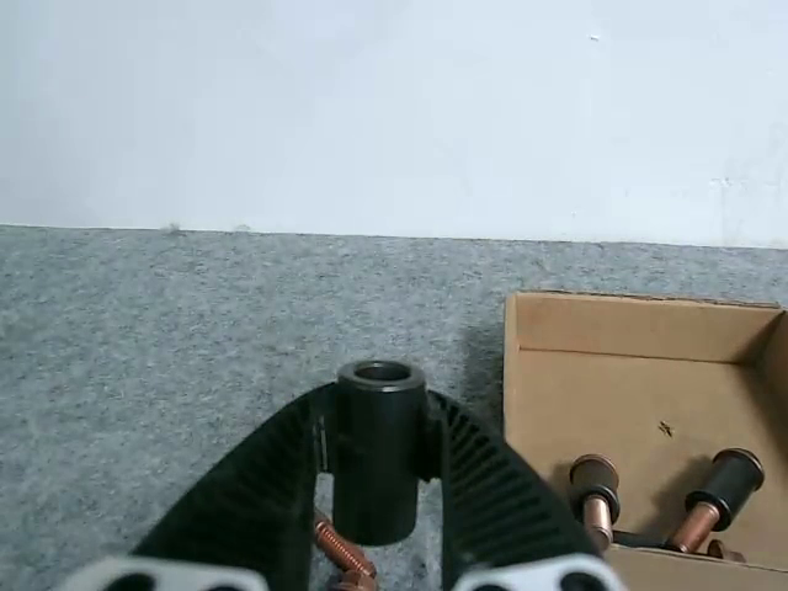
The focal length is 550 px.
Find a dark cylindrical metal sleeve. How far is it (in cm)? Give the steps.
Location: (382, 394)
Opposite edges: (377, 545), (381, 361)
Size in pixels = sqrt((381 - 377)^2 + (545 - 361)^2) = 184 px
Actual size: about 4.0 cm
Distance = focal length * actual size / size in pixels = 550 * 4.0 / 184 = 12.0 cm
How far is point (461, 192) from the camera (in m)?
0.45
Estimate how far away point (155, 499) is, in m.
0.25
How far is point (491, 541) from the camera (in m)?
0.08
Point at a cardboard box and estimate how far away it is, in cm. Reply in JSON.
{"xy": [655, 384], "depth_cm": 30.8}
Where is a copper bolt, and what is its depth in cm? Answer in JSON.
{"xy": [342, 553], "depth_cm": 21.9}
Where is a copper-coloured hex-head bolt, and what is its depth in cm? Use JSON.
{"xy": [592, 473], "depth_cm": 23.1}
